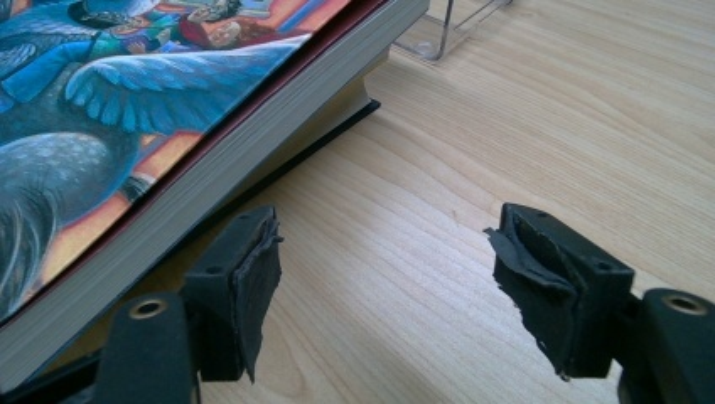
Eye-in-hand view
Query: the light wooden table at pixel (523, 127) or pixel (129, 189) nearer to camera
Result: Pixel (129, 189) is nearer the lens.
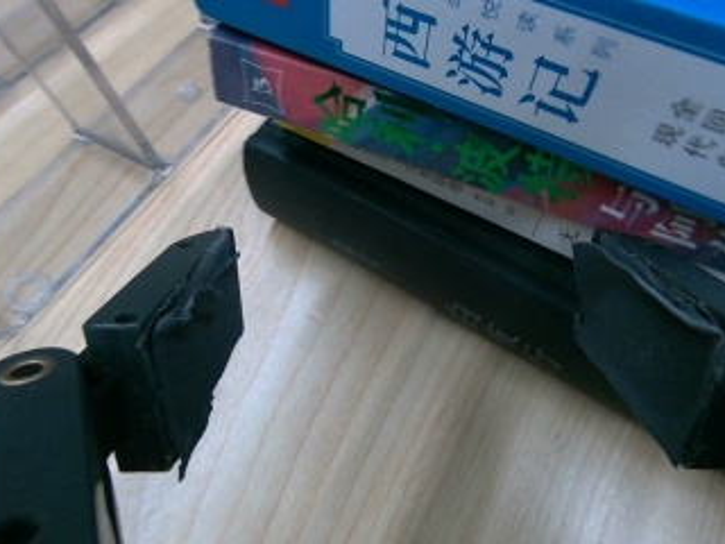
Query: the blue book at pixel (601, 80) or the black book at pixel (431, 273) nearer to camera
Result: The blue book is nearer the lens.
